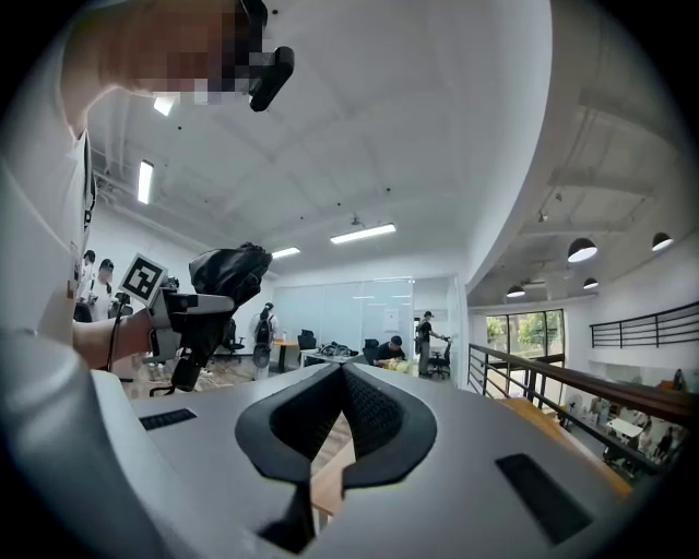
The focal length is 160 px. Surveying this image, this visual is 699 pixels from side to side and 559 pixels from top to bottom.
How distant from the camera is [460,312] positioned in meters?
2.818

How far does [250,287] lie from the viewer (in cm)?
26.6

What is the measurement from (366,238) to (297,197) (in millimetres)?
1978

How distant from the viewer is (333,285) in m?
4.256

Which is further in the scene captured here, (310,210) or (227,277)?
(310,210)

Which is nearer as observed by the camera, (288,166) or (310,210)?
(288,166)

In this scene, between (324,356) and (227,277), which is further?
(324,356)

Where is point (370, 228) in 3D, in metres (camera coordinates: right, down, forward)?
(0.379, -0.866, 2.686)

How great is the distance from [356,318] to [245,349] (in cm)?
354.2

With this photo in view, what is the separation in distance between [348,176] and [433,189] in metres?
1.547

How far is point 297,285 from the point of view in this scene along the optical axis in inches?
191.57

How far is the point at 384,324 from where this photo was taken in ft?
11.074

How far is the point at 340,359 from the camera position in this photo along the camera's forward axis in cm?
260.5

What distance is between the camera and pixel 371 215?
344.9cm

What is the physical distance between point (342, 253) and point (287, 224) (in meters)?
1.679

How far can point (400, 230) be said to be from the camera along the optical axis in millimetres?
3867

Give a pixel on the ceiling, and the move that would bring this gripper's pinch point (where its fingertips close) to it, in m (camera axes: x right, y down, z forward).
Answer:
[415,131], offset (0.926, -2.085, 1.599)

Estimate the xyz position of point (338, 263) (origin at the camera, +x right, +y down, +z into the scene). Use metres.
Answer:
(-0.275, -0.444, 4.407)
